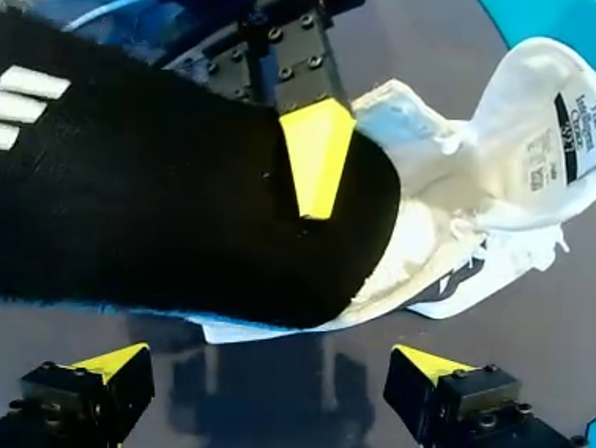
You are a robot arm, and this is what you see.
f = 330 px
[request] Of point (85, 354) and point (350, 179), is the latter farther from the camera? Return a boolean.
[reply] False
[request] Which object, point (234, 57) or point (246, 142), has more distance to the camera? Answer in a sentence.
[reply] I think point (234, 57).
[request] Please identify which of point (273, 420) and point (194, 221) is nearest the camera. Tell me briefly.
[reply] Going with point (194, 221).
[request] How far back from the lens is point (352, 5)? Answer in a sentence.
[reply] It's roughly 128 millimetres from the lens.
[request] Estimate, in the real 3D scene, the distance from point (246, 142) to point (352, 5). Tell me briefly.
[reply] Close to 96 millimetres.
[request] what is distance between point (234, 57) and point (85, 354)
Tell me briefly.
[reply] roughly 217 millimetres
